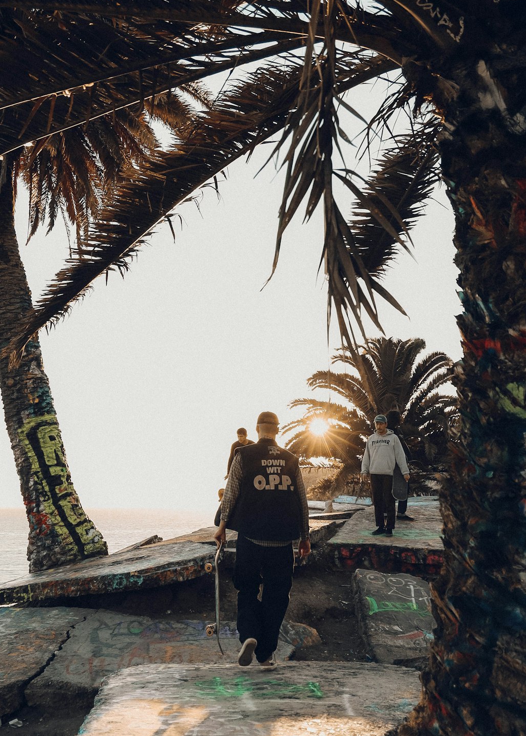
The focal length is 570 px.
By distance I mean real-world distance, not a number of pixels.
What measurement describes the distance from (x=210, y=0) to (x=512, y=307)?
237 cm

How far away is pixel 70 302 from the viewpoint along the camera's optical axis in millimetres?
5727

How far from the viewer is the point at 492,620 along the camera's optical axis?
206 cm

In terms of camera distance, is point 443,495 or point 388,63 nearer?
point 443,495

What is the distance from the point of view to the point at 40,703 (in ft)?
13.6

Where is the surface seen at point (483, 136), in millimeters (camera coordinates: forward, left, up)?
(2297, -895, 941)

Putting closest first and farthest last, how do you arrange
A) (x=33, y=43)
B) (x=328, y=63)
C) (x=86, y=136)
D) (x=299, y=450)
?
(x=328, y=63) → (x=33, y=43) → (x=86, y=136) → (x=299, y=450)

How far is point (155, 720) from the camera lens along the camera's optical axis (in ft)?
8.71

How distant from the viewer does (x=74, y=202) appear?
9.09 metres

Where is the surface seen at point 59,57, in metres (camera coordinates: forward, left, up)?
(3.34, 1.20, 1.82)

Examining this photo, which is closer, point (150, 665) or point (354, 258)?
point (354, 258)

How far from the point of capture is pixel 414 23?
8.28ft

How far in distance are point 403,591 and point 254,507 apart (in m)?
2.73

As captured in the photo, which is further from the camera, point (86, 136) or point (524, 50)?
point (86, 136)

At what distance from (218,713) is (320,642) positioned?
2.74 m

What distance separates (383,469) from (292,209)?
228 inches

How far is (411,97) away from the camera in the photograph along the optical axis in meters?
3.13

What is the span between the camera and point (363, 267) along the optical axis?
202 centimetres

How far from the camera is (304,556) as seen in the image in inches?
156

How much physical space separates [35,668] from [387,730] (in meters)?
3.02

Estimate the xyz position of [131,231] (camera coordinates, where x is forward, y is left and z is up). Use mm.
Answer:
(4876, 1129, 1174)

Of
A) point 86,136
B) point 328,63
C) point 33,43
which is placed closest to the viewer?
point 328,63

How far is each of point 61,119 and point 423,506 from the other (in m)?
9.61
